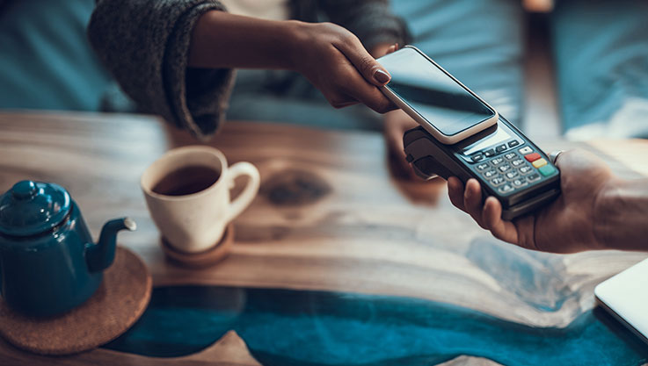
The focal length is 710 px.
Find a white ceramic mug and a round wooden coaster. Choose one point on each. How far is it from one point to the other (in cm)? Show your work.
White ceramic mug: pixel (199, 205), depth ≈ 71.6 cm
Round wooden coaster: pixel (202, 255), depth ≈ 76.9 cm
Offset across the image ≈ 5.6 cm
Depth offset = 76.9 − 71.6 = 5.3 cm
Straight-line distance = √(offset across the image² + depth offset²) = √(5.6² + 5.3²) = 7.7 cm
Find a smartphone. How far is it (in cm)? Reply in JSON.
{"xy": [434, 96], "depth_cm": 71.7}
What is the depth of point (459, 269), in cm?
76.4
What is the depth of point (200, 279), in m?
0.765
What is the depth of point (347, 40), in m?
0.732
